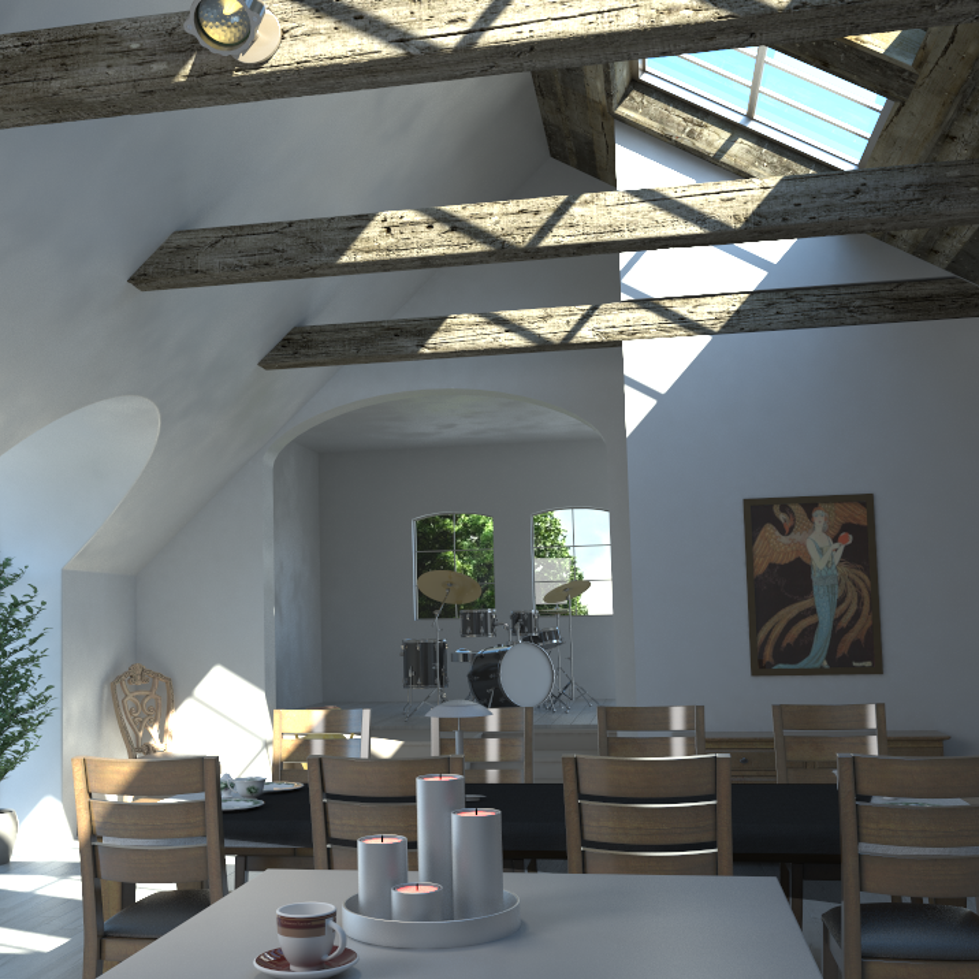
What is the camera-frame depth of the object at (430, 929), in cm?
203.2
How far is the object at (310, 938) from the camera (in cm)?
175.2
